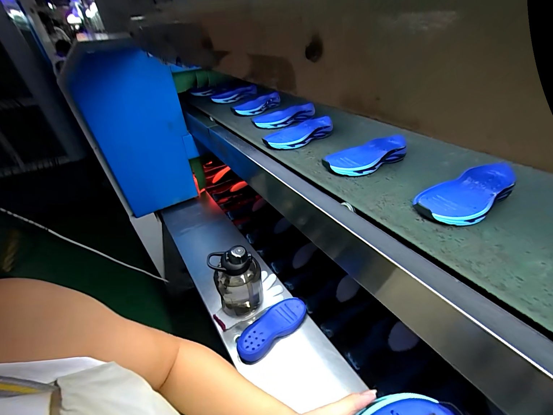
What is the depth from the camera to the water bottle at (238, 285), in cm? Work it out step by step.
Opposite edges: (228, 249), (250, 314)
Physical size across the view ~ 18.8 cm
Apparent size = sqrt((250 - 228)**2 + (314 - 249)**2) = 69 px
Focal length ~ 240 px
Depth = focal length * physical size / apparent size = 240 * 18.8 / 69 = 65.4 cm
